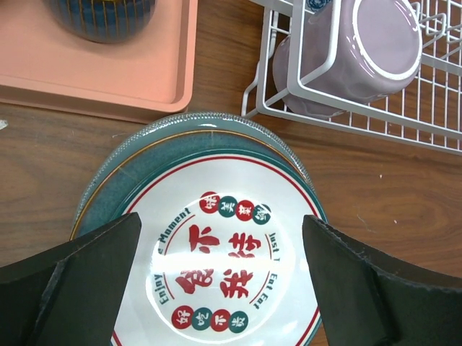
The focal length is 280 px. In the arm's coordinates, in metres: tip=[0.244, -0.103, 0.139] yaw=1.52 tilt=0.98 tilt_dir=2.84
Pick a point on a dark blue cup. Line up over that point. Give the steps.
Dark blue cup: pixel (98, 21)
Where the gripper would land: (187, 214)
Gap right in the picture ≈ -0.071 m
Gap up in the picture ≈ 0.138 m
Picture right, in the arm's axes = (cos(yaw), sin(yaw)) = (cos(1.52), sin(1.52)) = (0.051, 0.999)
Picture up, in the arm's axes = (-sin(yaw), cos(yaw)) = (-0.999, 0.051)
Move = gap right × picture right + gap up × picture up = -0.071 × (0.051, 0.999) + 0.138 × (-0.999, 0.051) = (-0.141, -0.064) m
Goal = tip + move = (0.244, -0.103) + (-0.141, -0.064) = (0.103, -0.167) m
Length of the move = √((-0.141)² + (-0.064)²) = 0.155 m
Lined up to begin with (within 0.02 m)? 0.155 ≥ 0.02, so no
